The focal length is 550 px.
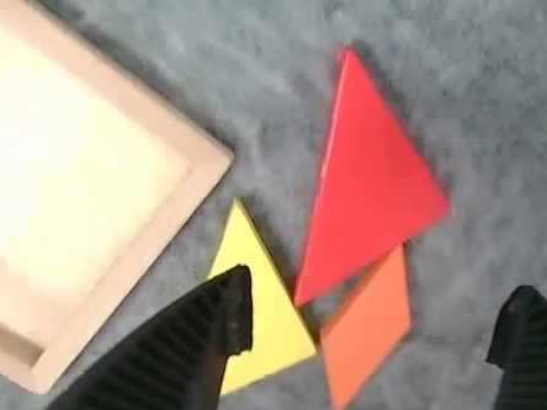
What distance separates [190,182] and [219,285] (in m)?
0.08

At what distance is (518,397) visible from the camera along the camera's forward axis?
0.09 m

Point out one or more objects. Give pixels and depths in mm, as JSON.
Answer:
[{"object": "red triangle", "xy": [364, 190], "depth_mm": 195}, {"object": "orange parallelogram", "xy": [368, 323], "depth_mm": 213}]

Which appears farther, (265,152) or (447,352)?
(447,352)

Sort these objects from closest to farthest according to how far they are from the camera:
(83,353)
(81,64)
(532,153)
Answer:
1. (81,64)
2. (532,153)
3. (83,353)

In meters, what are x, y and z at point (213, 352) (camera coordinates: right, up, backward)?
(-0.011, -0.027, -0.103)

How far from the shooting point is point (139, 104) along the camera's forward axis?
182mm

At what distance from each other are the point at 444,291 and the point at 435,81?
0.268 ft

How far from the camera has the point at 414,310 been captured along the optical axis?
8.63 inches

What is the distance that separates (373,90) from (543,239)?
0.296ft

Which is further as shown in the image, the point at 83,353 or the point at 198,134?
the point at 83,353

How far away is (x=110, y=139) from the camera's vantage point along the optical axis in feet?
0.63

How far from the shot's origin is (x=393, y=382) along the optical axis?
0.23 metres

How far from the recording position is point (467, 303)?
21.8 cm

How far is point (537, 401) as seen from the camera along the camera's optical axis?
0.09 metres

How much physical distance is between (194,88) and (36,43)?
1.96 inches

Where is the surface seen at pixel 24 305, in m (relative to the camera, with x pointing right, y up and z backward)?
(-0.093, -0.038, -0.213)

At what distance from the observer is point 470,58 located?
0.616 ft
